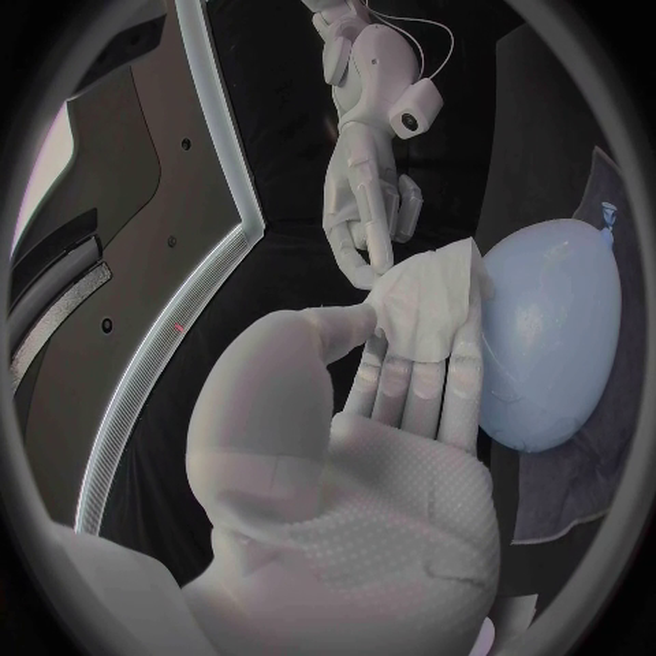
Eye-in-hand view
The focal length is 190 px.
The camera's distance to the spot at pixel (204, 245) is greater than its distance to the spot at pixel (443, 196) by 25.7 centimeters.
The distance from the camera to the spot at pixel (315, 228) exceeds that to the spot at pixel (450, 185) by 54.8 centimeters.
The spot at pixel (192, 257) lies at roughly 106.0 centimeters from the camera.
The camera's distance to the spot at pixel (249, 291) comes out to 119.9 centimeters.
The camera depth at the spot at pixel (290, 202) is 130.6 centimeters.
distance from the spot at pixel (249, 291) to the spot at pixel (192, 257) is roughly 48.5 centimeters
